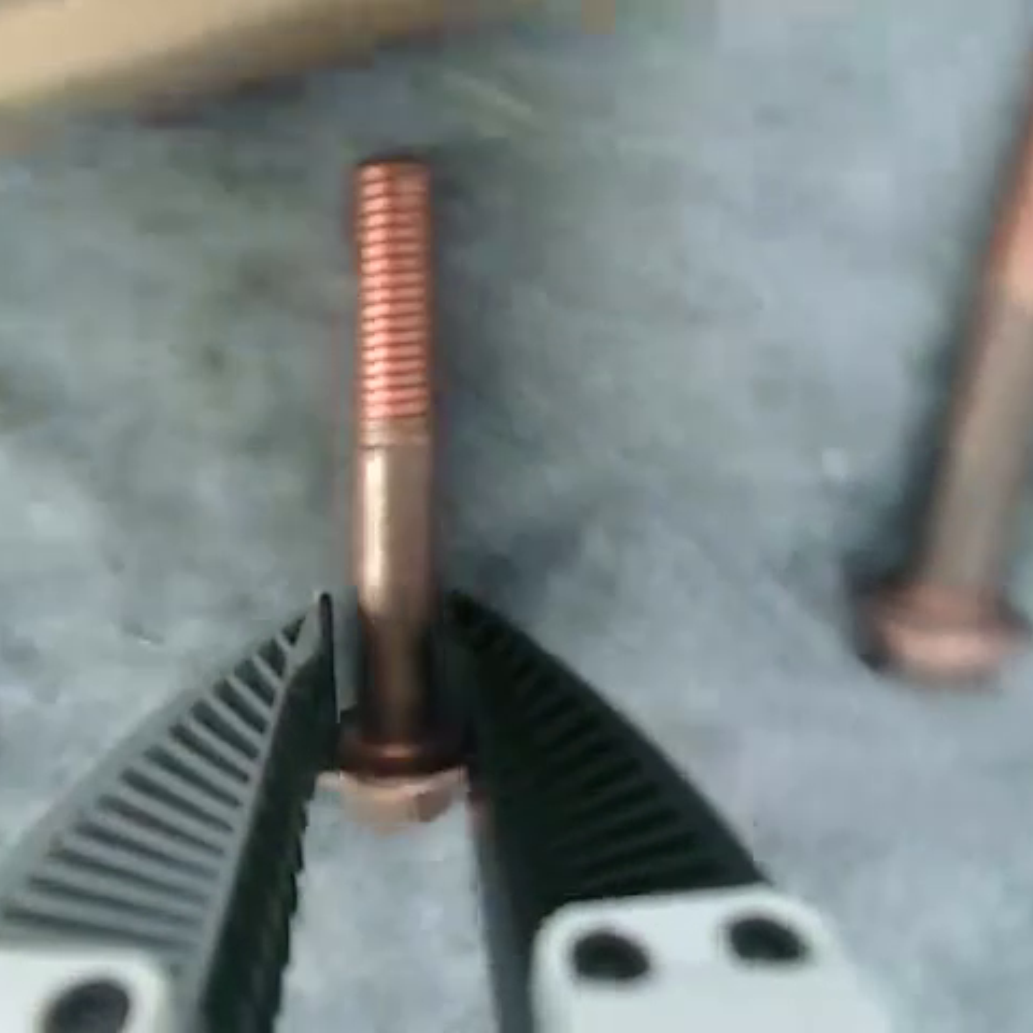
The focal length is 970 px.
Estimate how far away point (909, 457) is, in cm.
12.4
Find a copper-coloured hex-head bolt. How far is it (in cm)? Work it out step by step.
Location: (397, 747)
Opposite edges: (370, 163), (402, 820)
Apparent span = √((402 − 370)² + (820 − 163)²) = 658 px
Actual span ≈ 7.6 cm
Distance = focal length × actual span / apparent span = 970 × 7.6 / 658 = 11.2 cm
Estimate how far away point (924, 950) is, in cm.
14.6
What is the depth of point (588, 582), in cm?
12.9
